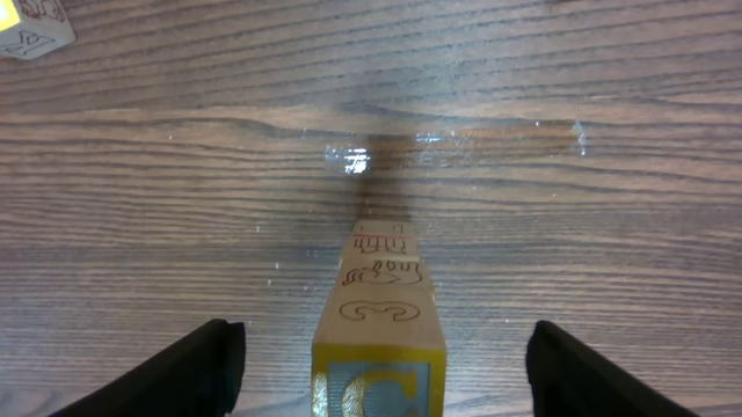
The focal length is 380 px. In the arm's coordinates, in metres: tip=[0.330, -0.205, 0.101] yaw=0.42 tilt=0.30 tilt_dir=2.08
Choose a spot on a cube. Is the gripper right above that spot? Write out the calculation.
Cube: pixel (37, 30)
Going straight down, the gripper lands at: (368, 342)
Gap right in the picture ≈ -0.153 m
Gap up in the picture ≈ 0.100 m
Picture right, in the arm's axes = (cos(yaw), sin(yaw)) = (cos(0.42), sin(0.42)) = (0.913, 0.408)
Picture up, in the arm's axes = (-sin(yaw), cos(yaw)) = (-0.408, 0.913)
Move = gap right × picture right + gap up × picture up = -0.153 × (0.913, 0.408) + 0.100 × (-0.408, 0.913) = (-0.180, 0.029) m
Goal = tip + move = (0.330, -0.205) + (-0.180, 0.029) = (0.150, -0.176) m
Distance to move = √((-0.180)² + 0.029²) = 0.182 m
Lined up (within 0.02 m)? 0.182 ≥ 0.02, so no
